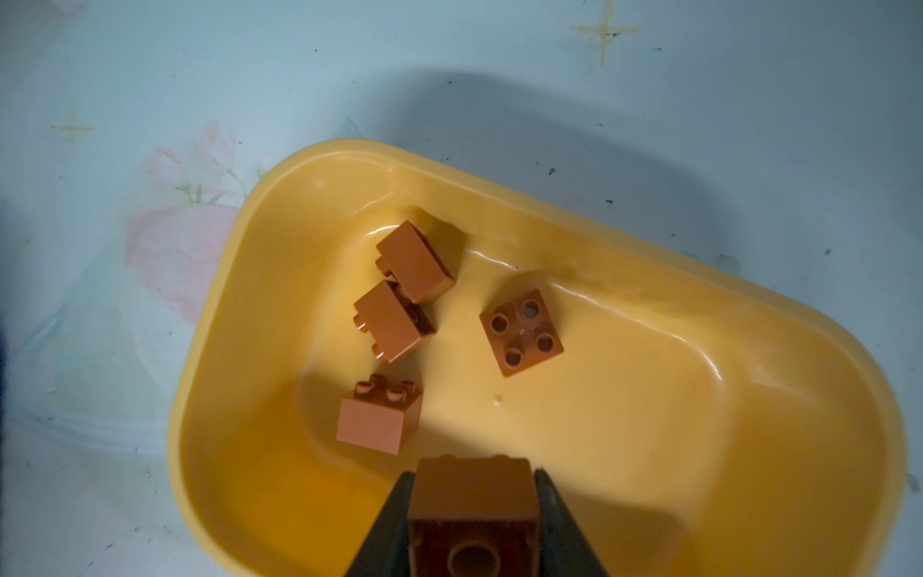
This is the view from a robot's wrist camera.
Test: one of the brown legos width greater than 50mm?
no
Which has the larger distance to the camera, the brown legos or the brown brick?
brown legos
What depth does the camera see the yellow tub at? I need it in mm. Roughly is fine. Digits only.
174
